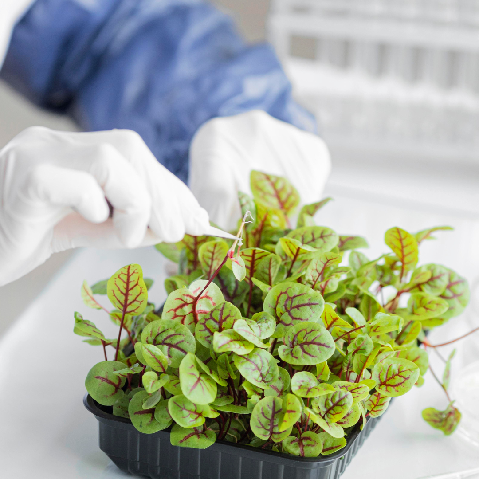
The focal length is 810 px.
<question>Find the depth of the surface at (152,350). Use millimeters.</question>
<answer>329 millimeters</answer>
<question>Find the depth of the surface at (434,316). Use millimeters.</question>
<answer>389 millimeters</answer>
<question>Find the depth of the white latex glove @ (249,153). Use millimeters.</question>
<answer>567 millimeters</answer>
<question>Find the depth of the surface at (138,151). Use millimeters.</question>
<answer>409 millimeters</answer>
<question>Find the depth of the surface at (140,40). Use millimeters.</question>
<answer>744 millimeters</answer>
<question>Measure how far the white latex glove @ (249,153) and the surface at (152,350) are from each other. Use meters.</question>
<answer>0.264 meters</answer>
